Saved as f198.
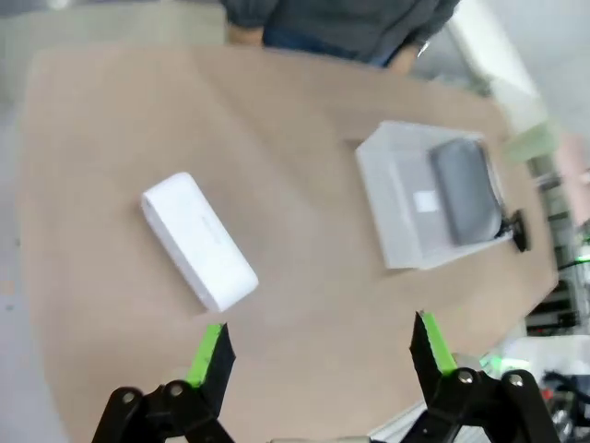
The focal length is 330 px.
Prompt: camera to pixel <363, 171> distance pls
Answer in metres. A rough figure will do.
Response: 0.50 m.

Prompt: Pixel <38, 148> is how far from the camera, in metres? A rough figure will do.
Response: 0.30 m.

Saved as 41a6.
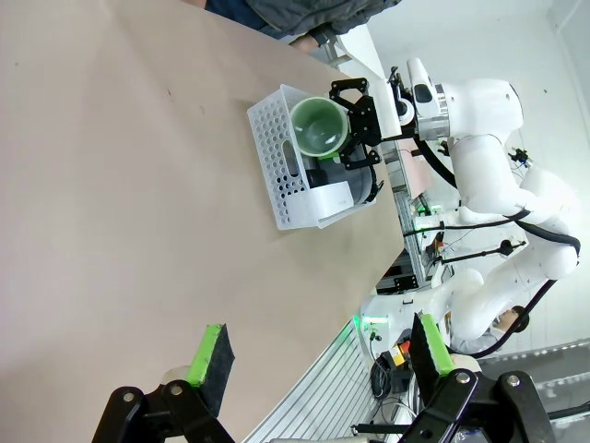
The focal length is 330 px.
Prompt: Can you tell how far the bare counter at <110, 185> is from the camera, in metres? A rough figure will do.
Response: 0.28 m.

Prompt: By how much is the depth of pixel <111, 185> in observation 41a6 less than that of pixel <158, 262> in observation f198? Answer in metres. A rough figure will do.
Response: 0.06 m.

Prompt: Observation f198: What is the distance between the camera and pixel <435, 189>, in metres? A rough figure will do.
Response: 0.57 m.

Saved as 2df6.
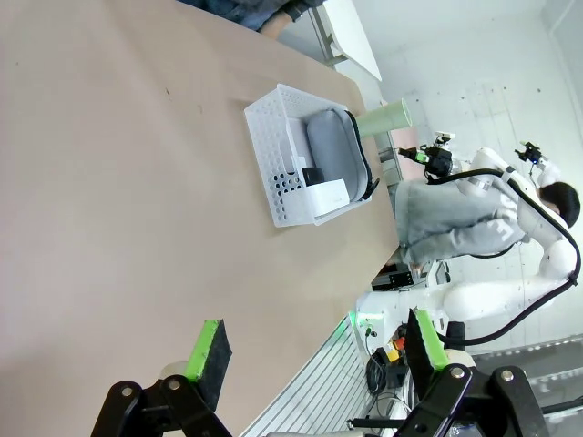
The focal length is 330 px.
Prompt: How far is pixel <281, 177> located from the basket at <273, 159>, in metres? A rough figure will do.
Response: 0.03 m.

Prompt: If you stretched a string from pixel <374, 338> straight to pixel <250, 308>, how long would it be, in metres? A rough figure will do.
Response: 0.71 m.

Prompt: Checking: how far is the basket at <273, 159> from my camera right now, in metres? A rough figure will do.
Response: 0.48 m.

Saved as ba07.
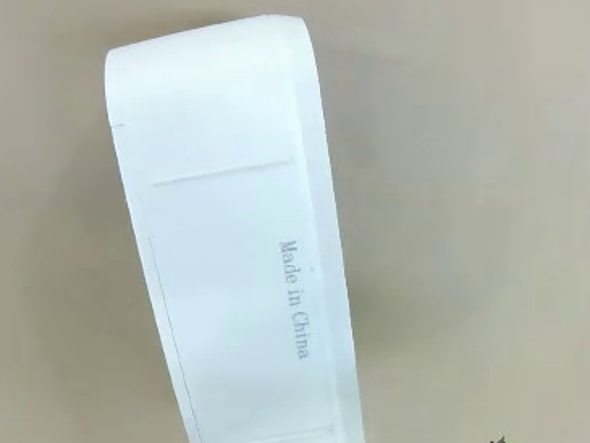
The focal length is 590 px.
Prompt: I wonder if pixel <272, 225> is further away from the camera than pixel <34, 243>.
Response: Nope.

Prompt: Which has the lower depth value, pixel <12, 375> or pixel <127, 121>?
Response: Pixel <127, 121>.

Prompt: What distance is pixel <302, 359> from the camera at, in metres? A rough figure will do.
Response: 0.14 m.

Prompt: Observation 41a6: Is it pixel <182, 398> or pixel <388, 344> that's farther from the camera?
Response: Pixel <388, 344>.

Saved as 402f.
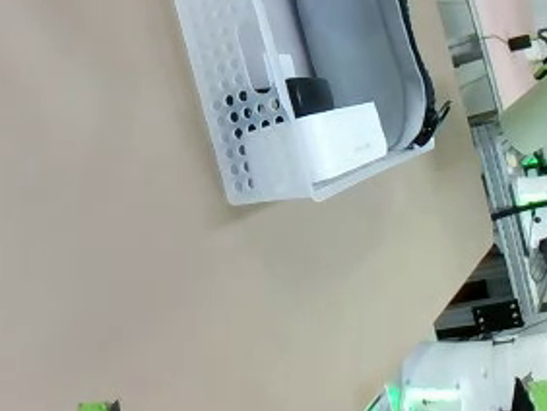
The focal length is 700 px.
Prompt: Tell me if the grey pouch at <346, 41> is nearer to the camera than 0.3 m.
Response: Nope.

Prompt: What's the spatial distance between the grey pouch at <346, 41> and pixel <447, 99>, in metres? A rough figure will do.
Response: 0.43 m.

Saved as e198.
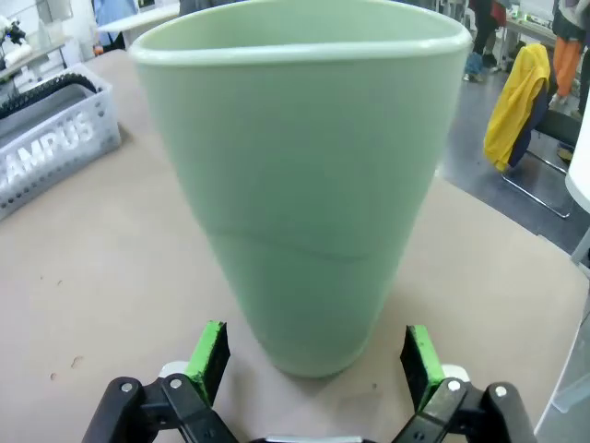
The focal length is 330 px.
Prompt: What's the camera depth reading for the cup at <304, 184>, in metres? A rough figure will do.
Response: 0.07 m.

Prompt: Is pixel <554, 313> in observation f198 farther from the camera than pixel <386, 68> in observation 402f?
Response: Yep.

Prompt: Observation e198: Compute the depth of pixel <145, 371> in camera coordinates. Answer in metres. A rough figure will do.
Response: 0.17 m.

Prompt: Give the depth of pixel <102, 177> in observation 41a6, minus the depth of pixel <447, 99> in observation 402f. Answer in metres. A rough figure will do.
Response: -0.74 m.

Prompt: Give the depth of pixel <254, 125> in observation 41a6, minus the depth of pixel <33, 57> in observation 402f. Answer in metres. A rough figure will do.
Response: 0.12 m.

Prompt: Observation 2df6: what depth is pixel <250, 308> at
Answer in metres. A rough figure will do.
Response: 0.42 m.

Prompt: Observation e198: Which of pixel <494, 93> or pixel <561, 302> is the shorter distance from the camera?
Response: Pixel <561, 302>.

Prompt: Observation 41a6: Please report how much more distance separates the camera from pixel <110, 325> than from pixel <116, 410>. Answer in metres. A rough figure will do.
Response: 0.18 m.

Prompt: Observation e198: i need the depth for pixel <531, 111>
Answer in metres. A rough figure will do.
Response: 1.50 m.

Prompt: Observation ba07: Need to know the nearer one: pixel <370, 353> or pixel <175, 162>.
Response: Pixel <175, 162>.

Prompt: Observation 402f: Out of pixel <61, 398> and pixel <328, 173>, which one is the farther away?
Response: Pixel <328, 173>.

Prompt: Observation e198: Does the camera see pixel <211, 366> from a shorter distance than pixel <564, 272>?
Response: Yep.

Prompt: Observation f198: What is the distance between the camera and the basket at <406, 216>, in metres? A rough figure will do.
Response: 0.42 m.

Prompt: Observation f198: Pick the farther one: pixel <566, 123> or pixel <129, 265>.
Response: Pixel <566, 123>.

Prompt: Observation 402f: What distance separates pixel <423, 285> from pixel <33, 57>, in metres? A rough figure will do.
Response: 0.55 m.

